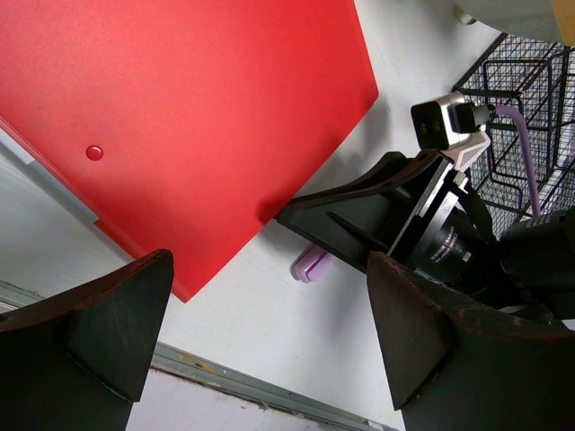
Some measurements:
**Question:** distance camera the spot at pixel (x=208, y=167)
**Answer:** 227 millimetres

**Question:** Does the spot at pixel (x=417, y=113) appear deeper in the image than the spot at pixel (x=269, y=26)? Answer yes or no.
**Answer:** yes

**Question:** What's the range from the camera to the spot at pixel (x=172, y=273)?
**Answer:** 150 millimetres

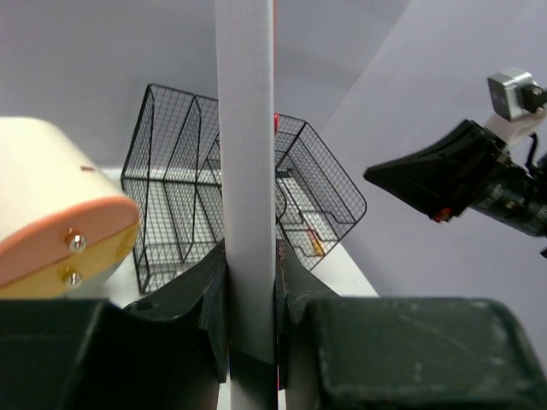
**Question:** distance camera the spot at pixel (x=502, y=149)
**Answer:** 324 millimetres

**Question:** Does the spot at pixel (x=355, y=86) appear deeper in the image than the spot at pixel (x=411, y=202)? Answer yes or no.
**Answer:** yes

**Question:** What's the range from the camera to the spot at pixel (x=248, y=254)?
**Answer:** 103 millimetres

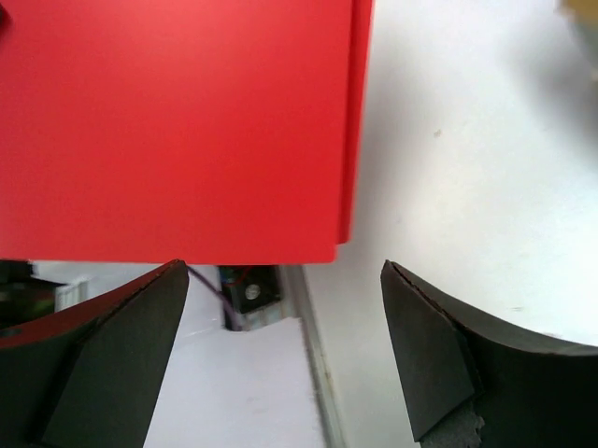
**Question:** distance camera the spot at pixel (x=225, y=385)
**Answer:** 481 millimetres

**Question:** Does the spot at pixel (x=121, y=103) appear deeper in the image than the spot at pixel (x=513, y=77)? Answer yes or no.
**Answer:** no

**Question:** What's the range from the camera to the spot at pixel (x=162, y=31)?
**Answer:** 190 millimetres

